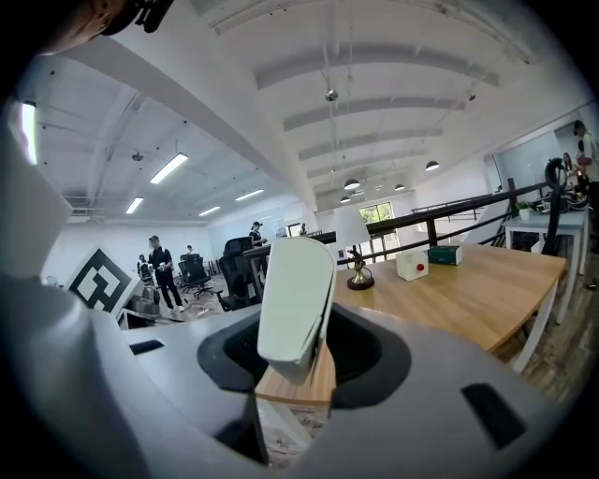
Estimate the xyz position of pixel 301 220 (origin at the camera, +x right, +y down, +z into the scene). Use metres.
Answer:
(-0.003, -0.669, 5.842)

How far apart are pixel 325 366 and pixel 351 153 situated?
5.404 m

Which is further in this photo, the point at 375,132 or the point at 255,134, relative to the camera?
the point at 375,132

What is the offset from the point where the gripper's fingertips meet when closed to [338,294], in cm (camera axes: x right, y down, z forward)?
(17.1, 20.9, 49.7)

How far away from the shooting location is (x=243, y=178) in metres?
4.705

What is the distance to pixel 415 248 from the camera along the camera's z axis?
3.117 ft

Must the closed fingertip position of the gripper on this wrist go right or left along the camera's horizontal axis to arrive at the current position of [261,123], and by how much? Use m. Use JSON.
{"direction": "left", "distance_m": 0.630}

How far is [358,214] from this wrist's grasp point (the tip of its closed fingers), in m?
0.566

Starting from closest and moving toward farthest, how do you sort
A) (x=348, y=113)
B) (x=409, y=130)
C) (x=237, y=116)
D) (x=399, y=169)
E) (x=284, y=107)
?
1. (x=237, y=116)
2. (x=284, y=107)
3. (x=348, y=113)
4. (x=409, y=130)
5. (x=399, y=169)

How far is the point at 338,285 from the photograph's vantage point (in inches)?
27.17

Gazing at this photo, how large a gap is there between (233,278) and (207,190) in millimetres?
4944

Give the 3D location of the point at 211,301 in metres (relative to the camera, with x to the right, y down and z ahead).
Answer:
(-2.057, 1.498, 2.757)

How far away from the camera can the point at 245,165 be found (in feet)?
13.223

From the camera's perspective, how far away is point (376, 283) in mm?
603

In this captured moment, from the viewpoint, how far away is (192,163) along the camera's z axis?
3.072 m

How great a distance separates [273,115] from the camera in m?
2.530

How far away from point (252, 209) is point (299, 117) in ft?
13.401

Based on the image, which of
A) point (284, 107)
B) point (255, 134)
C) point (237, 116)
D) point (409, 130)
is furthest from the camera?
point (409, 130)

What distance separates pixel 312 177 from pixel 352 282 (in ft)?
17.395

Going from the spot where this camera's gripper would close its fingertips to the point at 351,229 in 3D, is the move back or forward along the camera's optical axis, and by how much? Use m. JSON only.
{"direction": "forward", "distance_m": 0.480}

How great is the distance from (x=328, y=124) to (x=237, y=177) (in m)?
3.407

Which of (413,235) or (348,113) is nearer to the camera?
(348,113)

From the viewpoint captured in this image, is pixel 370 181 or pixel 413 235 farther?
pixel 370 181

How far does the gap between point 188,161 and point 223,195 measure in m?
2.492

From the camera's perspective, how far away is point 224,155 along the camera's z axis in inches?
130.09

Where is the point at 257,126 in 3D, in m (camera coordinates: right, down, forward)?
(-0.631, -1.572, 1.684)

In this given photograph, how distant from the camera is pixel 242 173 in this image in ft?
14.539
